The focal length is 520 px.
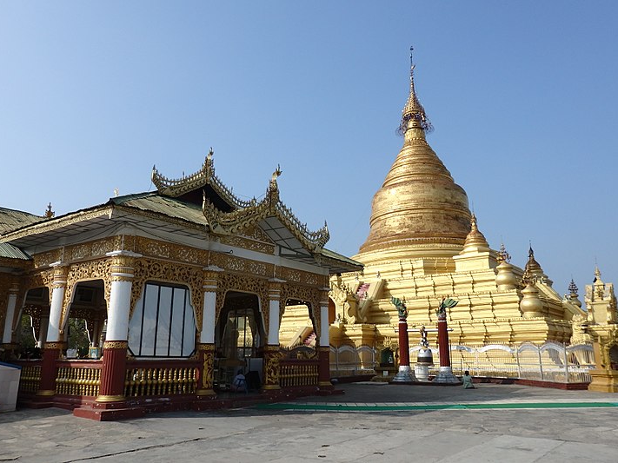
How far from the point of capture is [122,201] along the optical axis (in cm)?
1245

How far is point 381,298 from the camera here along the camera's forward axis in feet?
111

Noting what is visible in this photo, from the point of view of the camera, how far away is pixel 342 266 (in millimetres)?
18099

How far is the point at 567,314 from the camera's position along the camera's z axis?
33.7m

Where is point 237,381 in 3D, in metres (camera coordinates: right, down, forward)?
(-2.05, 4.33, 14.87)

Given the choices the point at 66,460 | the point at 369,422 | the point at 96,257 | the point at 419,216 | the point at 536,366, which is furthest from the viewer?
the point at 419,216

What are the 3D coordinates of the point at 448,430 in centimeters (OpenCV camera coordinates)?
(248, 352, 910)

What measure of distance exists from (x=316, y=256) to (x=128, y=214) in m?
6.62

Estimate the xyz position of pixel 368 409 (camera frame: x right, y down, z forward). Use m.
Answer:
(1.48, 4.45, 12.87)

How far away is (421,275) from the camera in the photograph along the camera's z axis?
34.6 metres

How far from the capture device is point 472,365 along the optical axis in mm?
24801

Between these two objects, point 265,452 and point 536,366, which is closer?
point 265,452

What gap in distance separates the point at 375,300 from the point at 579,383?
50.0 feet

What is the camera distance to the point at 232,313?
19.0 metres

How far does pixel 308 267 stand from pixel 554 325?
16.6 metres

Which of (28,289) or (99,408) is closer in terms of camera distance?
(99,408)

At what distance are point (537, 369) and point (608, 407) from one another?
9265 millimetres

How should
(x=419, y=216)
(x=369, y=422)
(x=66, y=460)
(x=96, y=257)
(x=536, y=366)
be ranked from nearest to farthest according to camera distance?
1. (x=66, y=460)
2. (x=369, y=422)
3. (x=96, y=257)
4. (x=536, y=366)
5. (x=419, y=216)

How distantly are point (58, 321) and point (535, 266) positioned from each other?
146ft

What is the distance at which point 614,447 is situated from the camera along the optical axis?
24.2 feet

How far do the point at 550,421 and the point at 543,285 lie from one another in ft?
102

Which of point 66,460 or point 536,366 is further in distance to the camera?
point 536,366

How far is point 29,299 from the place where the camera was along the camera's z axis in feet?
56.6
